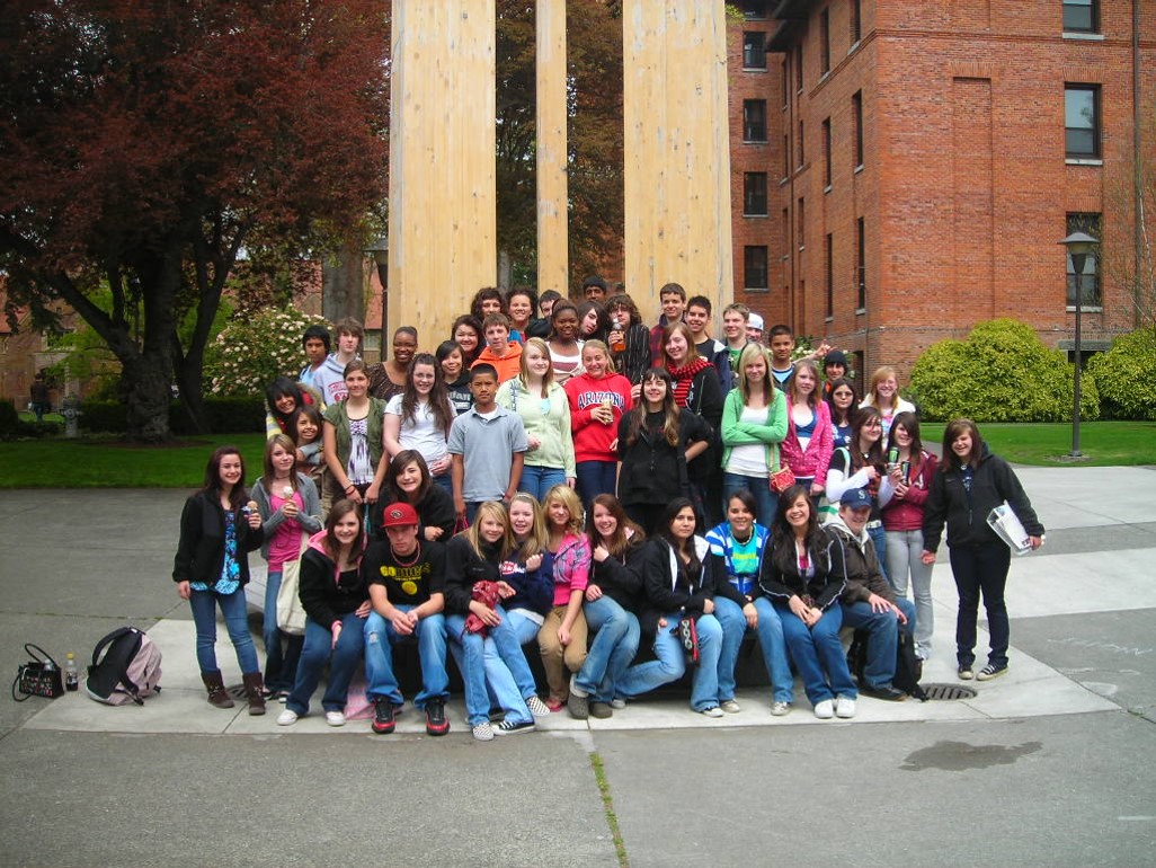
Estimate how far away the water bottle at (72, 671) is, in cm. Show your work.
Endpoints: (71, 652), (71, 691)
Real size ~ 23.0 cm
Size in pixels = 691 - 652 = 39 px
Focal length ~ 1150 px
Distance from the camera = focal length * real size / size in pixels = 1150 * 23.0 / 39 = 678.2 cm
